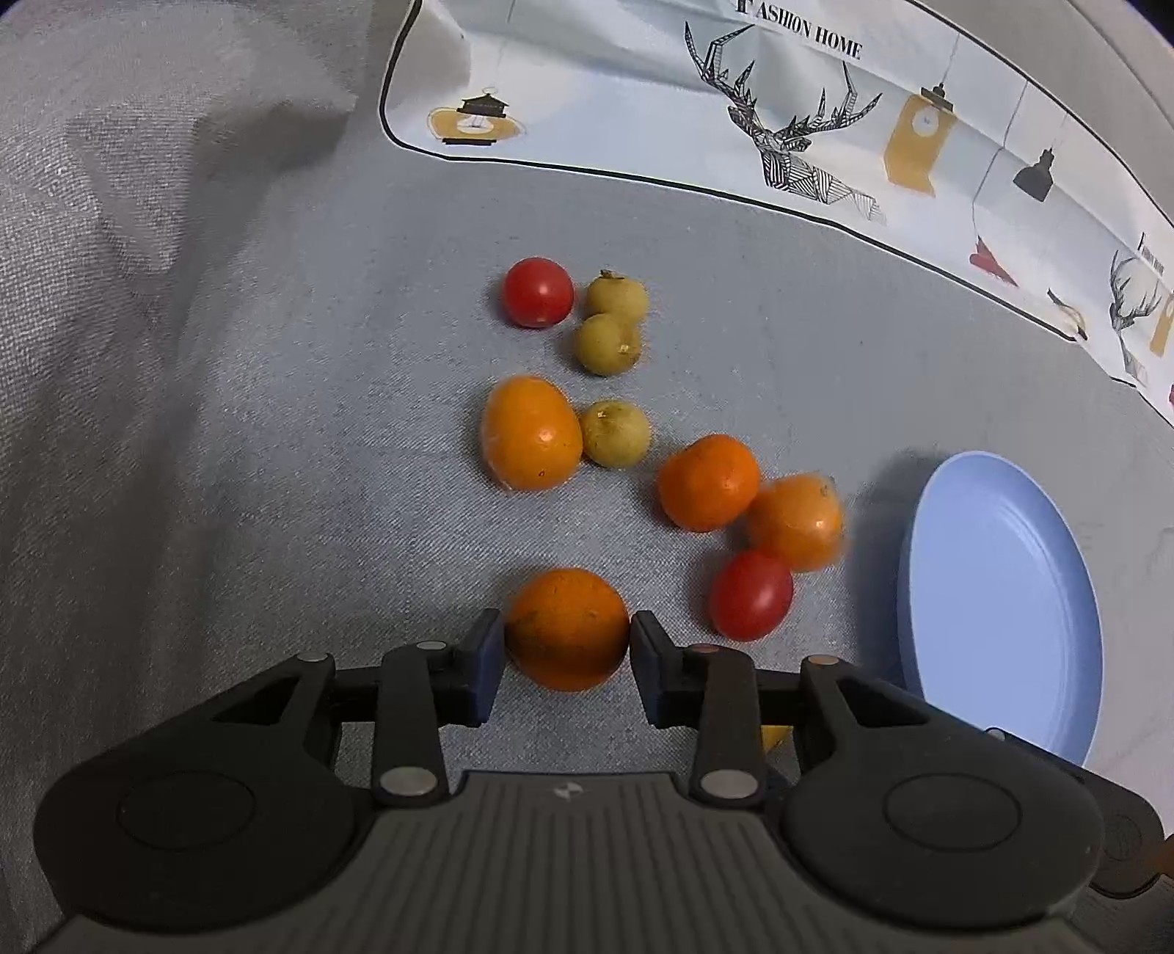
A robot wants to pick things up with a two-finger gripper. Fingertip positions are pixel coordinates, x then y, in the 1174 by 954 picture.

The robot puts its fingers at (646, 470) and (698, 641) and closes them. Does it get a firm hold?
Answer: No

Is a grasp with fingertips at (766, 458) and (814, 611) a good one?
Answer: Yes

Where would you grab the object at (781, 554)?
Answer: [[682, 436], [809, 621]]

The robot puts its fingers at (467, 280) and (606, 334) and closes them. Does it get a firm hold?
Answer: No

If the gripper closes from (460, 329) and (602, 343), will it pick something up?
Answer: No

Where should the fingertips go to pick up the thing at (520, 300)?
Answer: [[476, 302], [591, 307]]

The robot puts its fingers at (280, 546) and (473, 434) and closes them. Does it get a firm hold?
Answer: No

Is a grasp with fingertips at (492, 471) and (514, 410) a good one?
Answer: No

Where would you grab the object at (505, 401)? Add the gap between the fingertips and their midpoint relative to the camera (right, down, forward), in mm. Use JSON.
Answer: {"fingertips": [[501, 372], [565, 529]], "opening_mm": 69, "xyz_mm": [-15, -16, 202]}

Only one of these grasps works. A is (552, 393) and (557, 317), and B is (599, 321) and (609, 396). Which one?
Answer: B

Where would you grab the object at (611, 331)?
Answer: [[545, 383], [665, 343]]

